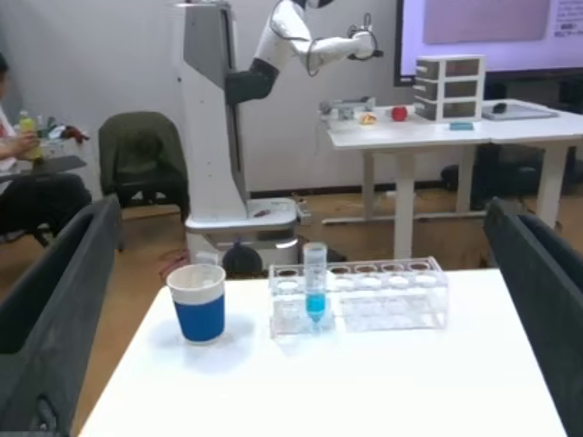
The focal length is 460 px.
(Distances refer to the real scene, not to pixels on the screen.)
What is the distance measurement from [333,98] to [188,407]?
322.0 centimetres

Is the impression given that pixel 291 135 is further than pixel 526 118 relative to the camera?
Yes

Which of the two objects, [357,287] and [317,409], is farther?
[357,287]

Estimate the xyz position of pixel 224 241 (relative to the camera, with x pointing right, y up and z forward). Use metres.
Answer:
(-0.344, -0.117, 2.333)

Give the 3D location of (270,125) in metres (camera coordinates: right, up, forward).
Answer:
(-0.170, 0.713, 3.571)

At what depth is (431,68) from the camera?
2176mm

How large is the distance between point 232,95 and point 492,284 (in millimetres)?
1660

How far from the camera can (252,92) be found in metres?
2.145

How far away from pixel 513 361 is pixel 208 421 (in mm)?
364

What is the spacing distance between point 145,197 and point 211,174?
3.697ft

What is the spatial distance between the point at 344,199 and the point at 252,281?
2831 millimetres

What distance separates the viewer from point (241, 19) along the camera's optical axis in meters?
3.205

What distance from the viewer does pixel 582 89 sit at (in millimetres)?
3197

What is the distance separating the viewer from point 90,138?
11.406 ft

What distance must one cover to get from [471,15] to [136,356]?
9.876ft

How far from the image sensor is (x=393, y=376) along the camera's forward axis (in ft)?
1.783

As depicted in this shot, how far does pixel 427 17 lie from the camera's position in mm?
2904

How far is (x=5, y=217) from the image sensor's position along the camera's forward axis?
2019 millimetres

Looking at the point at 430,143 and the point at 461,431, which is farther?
the point at 430,143

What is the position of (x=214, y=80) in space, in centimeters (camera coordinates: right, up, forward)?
(-35.3, 62.3, 209.8)

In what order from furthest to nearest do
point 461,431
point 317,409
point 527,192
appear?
1. point 527,192
2. point 317,409
3. point 461,431

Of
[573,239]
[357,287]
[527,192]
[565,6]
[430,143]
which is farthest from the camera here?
[527,192]

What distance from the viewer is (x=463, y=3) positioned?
2883mm
